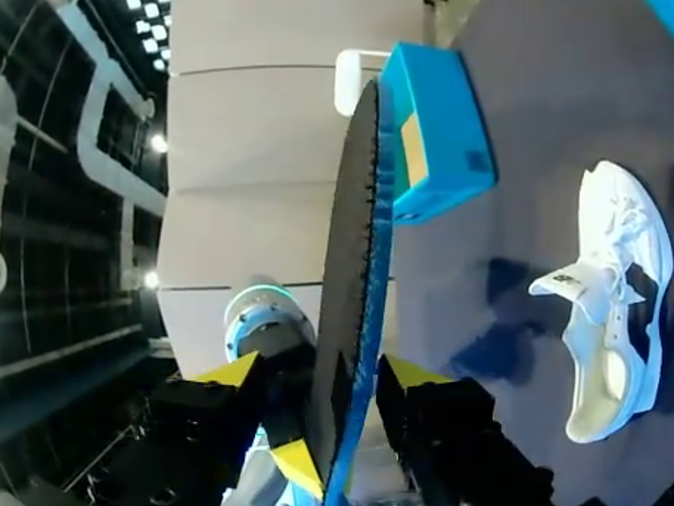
**camera to the surface at (185, 224) distance pls**
1.74 metres

**If I'm looking through this camera, how far away is the surface at (149, 70)?**
3.68 metres

**Find the depth of the surface at (438, 202).**
0.61 metres

**camera to the surface at (449, 0) distance pls**
1.49 metres

**Find the depth of the surface at (341, 114).**
1.92 metres

**How far away does the surface at (487, 229) sit from the point where this was shot?**
0.53 metres

**How far back from the lens is the surface at (154, 323)?**
4.97 metres

